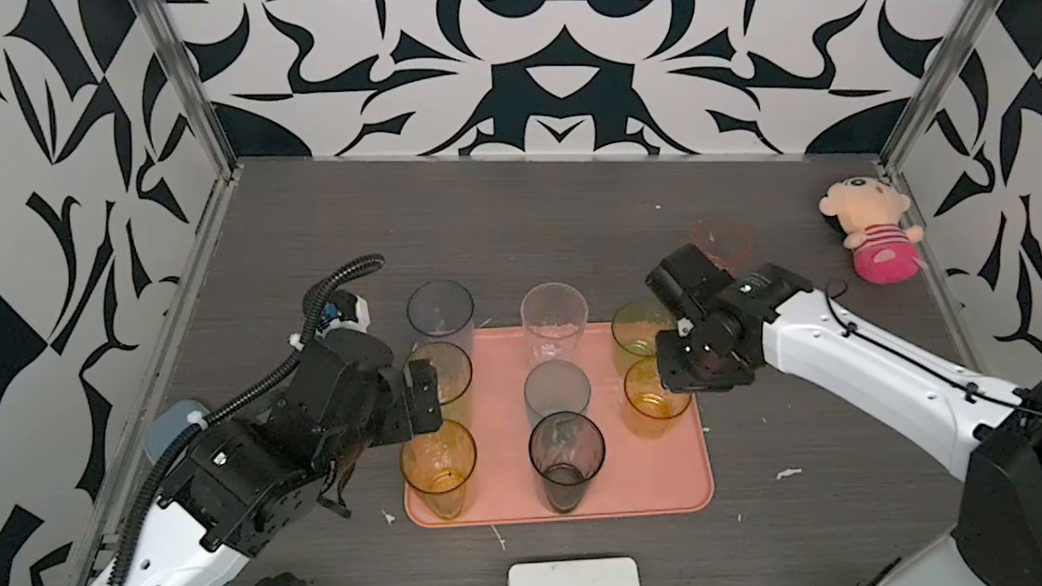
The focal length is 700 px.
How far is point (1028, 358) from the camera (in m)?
0.946
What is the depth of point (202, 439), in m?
0.494
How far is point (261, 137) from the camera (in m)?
1.240
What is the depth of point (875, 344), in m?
0.538
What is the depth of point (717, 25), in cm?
109.5
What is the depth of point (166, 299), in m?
1.112
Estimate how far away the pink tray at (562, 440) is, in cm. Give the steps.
Edge pixels: (562, 352), (562, 527)
Physical span ≈ 20.9 cm
Span in the image = 527 - 352 = 175 px
Depth = focal length × physical span / span in the image = 700 × 20.9 / 175 = 83.6 cm
